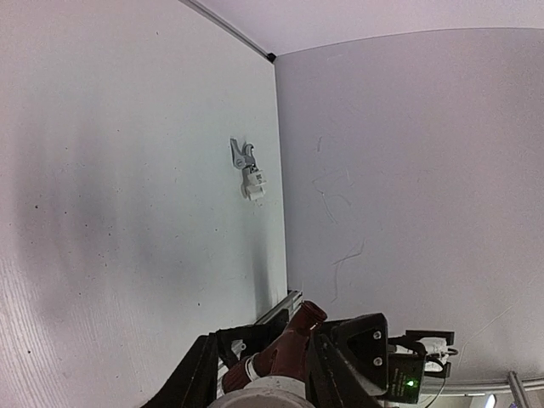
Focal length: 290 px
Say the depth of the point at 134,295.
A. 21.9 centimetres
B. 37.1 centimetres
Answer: B
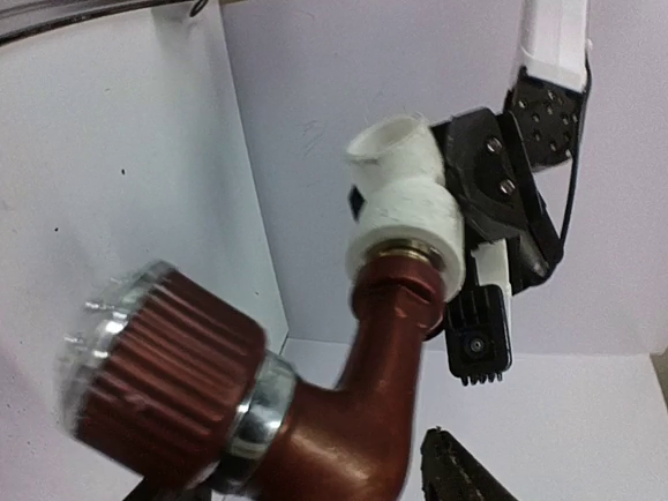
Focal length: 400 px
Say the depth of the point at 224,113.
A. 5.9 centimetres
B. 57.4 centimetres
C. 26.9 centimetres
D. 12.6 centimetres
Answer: B
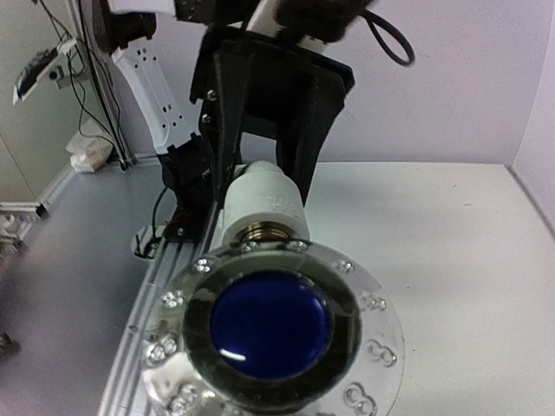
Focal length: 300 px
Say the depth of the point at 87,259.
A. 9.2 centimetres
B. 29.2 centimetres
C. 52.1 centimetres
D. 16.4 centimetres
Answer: C
